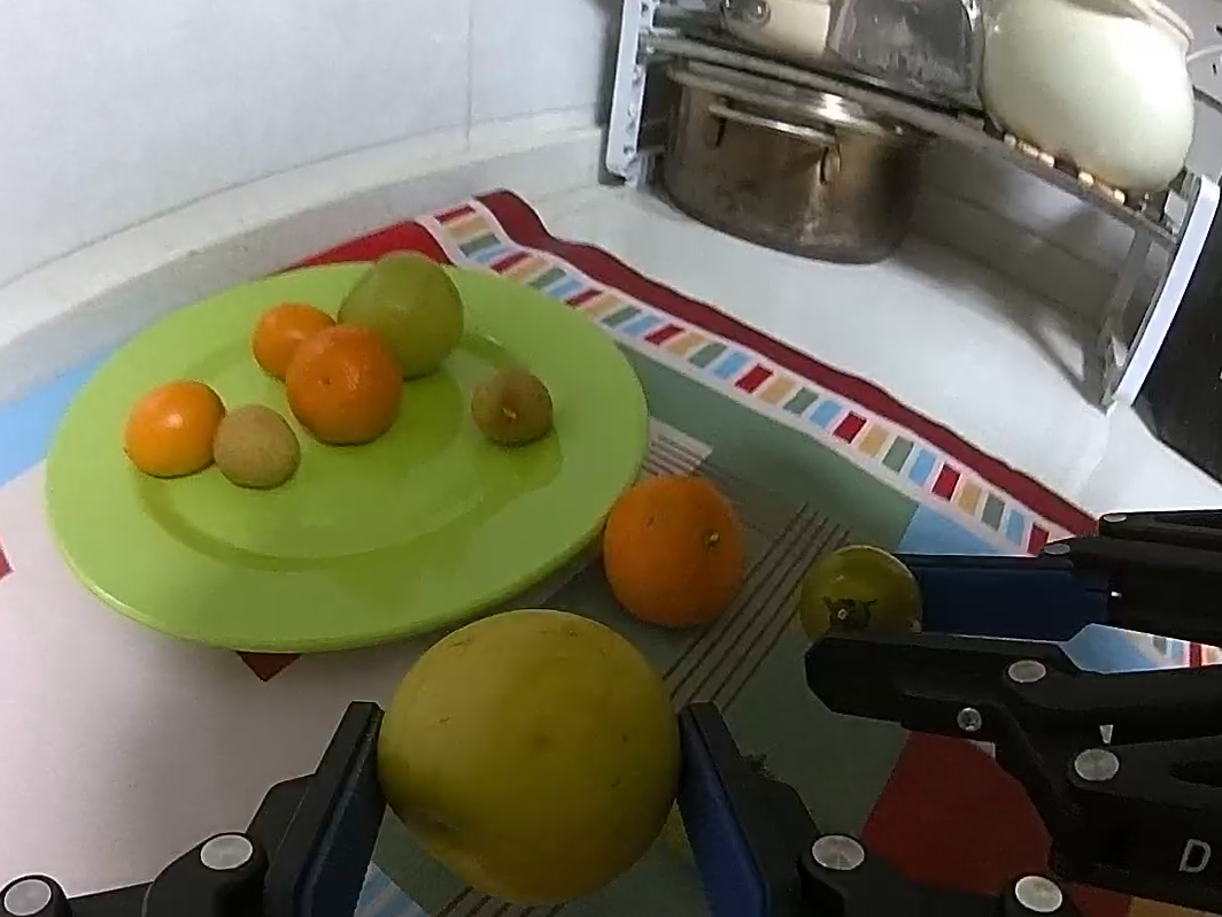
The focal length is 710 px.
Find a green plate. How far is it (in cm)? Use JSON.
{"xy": [420, 528], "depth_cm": 22.0}
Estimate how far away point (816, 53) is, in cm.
34.1
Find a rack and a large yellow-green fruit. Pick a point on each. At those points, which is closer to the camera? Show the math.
Rack: pixel (668, 18), depth ~ 39.8 cm
Large yellow-green fruit: pixel (528, 745), depth ~ 9.4 cm
Depths: 9.4 < 39.8
Closer to the camera: large yellow-green fruit
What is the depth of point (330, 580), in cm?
19.2
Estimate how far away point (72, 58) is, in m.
0.194
